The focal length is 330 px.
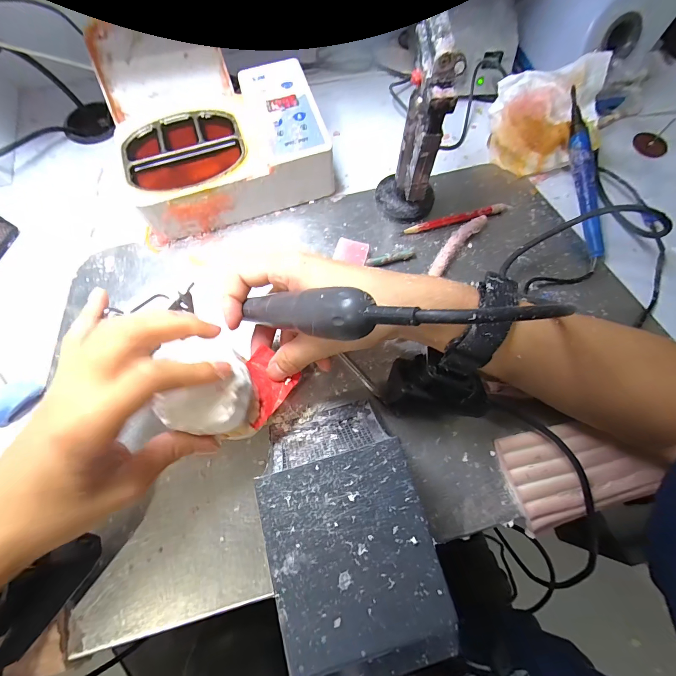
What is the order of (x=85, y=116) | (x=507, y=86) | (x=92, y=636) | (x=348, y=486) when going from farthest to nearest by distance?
(x=85, y=116) > (x=507, y=86) > (x=92, y=636) > (x=348, y=486)

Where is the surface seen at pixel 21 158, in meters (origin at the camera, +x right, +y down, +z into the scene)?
(-0.360, -0.204, 0.380)

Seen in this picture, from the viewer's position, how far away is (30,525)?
16.4 centimetres

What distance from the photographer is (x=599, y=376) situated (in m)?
0.21

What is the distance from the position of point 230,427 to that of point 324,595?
0.10 metres

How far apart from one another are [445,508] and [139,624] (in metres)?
0.23

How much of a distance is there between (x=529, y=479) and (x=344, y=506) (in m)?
0.16

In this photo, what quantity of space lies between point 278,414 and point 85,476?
13.2cm

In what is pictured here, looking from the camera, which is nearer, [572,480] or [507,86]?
[572,480]

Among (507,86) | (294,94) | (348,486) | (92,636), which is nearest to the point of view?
(348,486)

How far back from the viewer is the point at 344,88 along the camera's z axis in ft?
1.34

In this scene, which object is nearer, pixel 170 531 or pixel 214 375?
pixel 214 375

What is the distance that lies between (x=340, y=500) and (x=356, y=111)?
1.360 ft

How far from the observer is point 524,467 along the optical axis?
254mm

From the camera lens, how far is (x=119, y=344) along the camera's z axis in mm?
179

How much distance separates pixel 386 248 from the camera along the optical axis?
0.33m

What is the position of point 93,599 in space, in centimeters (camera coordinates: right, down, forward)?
(-17.1, 18.4, 23.4)

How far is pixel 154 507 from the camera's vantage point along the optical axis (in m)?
0.25

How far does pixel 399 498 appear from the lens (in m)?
0.18

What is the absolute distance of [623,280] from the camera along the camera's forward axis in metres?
0.34

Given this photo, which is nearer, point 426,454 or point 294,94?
point 426,454

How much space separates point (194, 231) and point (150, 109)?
0.14 metres

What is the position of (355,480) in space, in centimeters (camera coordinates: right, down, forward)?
(0.9, 7.6, 17.9)
